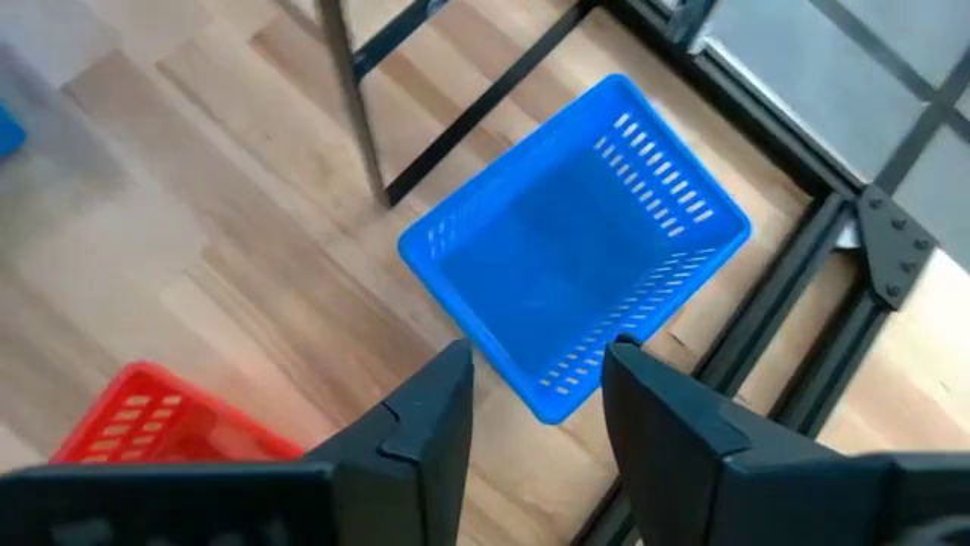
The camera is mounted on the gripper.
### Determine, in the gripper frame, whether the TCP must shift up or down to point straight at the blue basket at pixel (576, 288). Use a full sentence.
In the gripper's own frame, the vertical direction toward the blue basket at pixel (576, 288) is down.

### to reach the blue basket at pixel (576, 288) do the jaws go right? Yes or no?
yes

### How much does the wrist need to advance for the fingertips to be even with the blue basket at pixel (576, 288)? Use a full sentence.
Ignoring sideways offset, the blue basket at pixel (576, 288) is ahead of the fingertips along the gripper's pointing direction by 0.186 meters.

